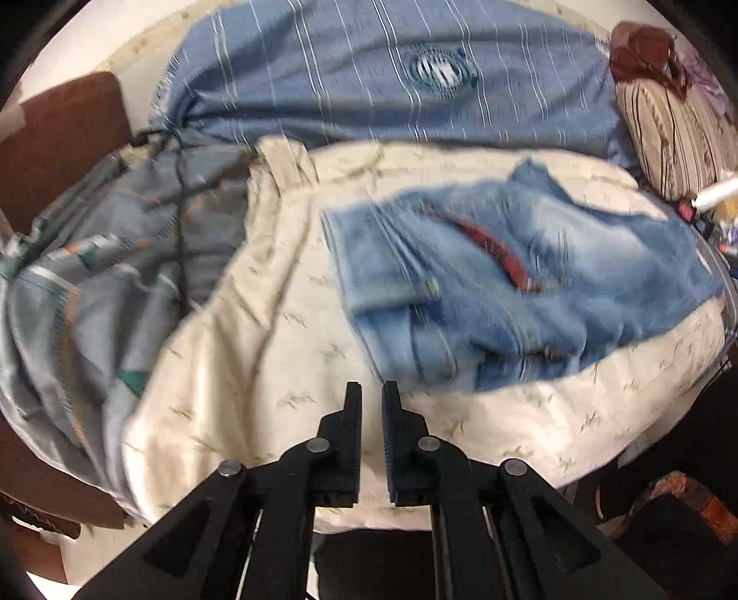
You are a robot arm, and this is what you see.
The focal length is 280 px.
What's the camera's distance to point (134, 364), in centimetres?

Point (134, 364) lies at roughly 13.8 centimetres from the camera.

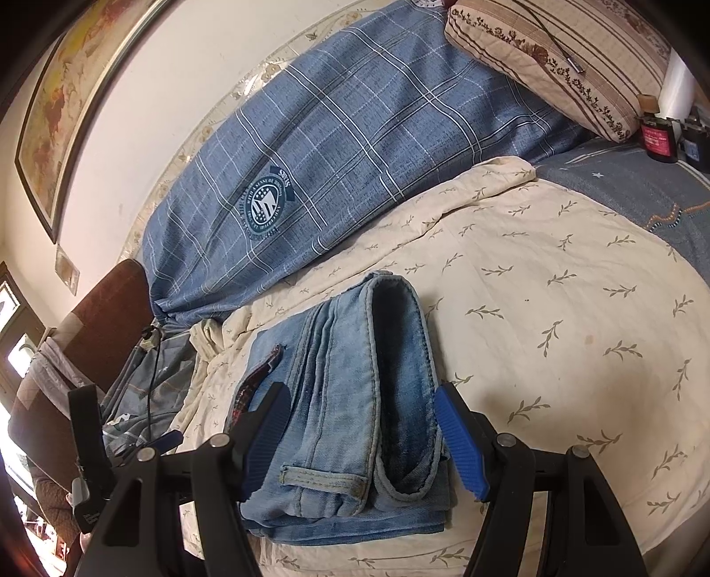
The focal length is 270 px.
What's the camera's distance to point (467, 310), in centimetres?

Point (467, 310) lies at roughly 19.6 centimetres from the camera.

